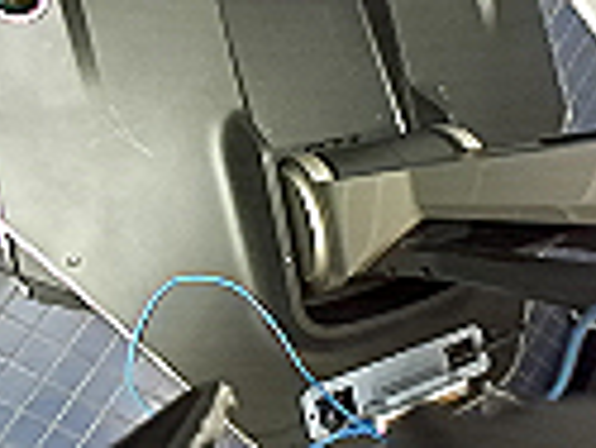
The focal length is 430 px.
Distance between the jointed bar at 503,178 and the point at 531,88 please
16.6 in.
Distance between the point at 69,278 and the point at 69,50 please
7.7 in.
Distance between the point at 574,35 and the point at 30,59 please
37.6 in.
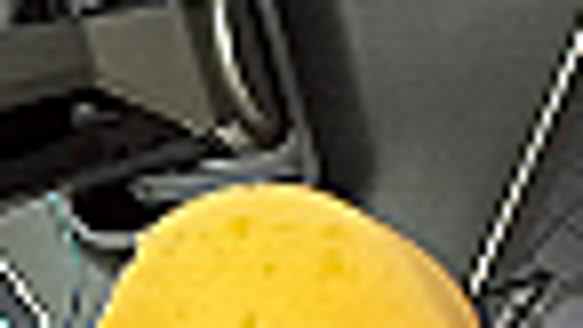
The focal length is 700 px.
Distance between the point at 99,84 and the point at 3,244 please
12.9 in.
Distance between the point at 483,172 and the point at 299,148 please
4.3 in.
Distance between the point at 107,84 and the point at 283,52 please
5.6 in.
